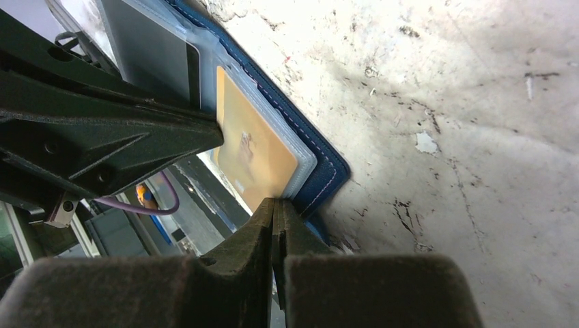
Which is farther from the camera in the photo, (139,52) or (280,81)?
(139,52)

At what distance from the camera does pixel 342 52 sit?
8.0 centimetres

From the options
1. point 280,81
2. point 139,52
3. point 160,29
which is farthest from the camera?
point 139,52

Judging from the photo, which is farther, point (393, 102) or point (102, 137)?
point (102, 137)

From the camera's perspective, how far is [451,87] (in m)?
0.062

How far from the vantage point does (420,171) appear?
0.080 metres

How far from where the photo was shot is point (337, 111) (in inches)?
3.67

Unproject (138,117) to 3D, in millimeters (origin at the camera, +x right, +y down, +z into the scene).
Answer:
(-73, -23, 140)

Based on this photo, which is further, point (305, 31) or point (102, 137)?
point (102, 137)

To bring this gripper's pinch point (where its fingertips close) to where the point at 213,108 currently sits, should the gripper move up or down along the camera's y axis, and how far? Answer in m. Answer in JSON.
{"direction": "up", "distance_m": 0.047}

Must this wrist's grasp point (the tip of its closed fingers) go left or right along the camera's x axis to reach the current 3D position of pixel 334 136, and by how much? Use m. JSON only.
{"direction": "right", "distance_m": 0.021}

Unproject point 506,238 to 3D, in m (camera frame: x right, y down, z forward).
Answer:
(0.052, 0.018, 0.071)

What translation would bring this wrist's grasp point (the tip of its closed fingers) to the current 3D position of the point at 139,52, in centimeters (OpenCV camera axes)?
(-7.3, -7.8, 0.5)

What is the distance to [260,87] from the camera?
11.5 cm

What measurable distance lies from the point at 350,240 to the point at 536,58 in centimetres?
9.6

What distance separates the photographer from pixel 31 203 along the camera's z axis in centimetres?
14.6

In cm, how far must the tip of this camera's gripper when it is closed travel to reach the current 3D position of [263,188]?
1.0

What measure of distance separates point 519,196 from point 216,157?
15.3 cm

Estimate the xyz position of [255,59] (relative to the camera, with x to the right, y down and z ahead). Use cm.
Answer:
(-1.4, -4.1, 11.3)

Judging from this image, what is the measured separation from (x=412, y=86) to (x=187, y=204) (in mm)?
417

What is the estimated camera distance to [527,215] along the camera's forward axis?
2.52 inches

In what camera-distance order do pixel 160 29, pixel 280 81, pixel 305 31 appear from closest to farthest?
pixel 305 31
pixel 280 81
pixel 160 29

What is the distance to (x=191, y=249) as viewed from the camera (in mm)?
781

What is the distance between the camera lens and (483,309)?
89 millimetres

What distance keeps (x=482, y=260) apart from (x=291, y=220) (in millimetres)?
59

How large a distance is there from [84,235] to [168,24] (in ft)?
7.640

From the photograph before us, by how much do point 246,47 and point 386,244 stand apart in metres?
0.092
